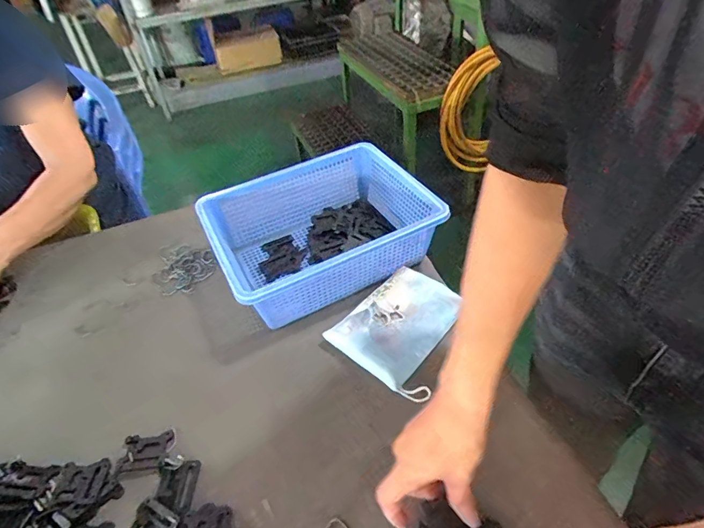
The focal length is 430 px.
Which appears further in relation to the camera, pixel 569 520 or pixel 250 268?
pixel 250 268

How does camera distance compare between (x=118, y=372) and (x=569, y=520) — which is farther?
(x=118, y=372)

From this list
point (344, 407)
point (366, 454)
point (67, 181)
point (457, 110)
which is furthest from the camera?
point (457, 110)

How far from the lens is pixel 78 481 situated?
1.437ft

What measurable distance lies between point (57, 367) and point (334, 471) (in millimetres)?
452

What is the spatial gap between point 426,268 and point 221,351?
1.050 ft

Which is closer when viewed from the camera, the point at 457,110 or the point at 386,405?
the point at 386,405

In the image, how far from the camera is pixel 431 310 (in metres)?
0.55

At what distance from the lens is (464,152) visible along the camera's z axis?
1.53m

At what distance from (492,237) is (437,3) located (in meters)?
2.36

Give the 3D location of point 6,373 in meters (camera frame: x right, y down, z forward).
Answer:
(-0.478, 0.152, 0.593)

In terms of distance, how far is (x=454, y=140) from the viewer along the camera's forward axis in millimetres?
1477

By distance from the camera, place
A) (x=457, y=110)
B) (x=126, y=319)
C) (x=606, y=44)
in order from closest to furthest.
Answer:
(x=606, y=44) → (x=126, y=319) → (x=457, y=110)

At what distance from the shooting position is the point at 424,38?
2.26 m

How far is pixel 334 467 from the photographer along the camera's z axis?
0.45 metres

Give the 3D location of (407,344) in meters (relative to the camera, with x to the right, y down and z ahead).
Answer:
(0.067, 0.097, 0.517)

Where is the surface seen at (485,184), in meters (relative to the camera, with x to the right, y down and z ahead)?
(0.110, -0.065, 0.352)

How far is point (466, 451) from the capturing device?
0.33 meters

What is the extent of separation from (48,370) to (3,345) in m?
0.07

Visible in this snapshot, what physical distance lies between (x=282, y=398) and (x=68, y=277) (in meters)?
0.46

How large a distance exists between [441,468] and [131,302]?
51.7cm

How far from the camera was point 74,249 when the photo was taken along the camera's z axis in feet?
2.38

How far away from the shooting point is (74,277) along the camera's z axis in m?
0.72
